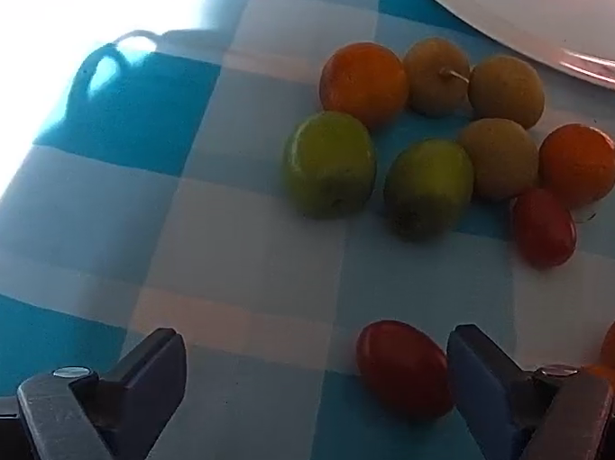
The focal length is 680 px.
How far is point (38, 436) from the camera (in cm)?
7.9
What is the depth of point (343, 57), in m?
0.235
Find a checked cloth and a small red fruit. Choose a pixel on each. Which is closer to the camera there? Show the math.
Checked cloth: pixel (178, 24), depth: about 27.2 cm
Small red fruit: pixel (403, 368), depth: about 17.2 cm
Compare the depths: 17.2 < 27.2
Closer to the camera: small red fruit
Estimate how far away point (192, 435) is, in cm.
16.5
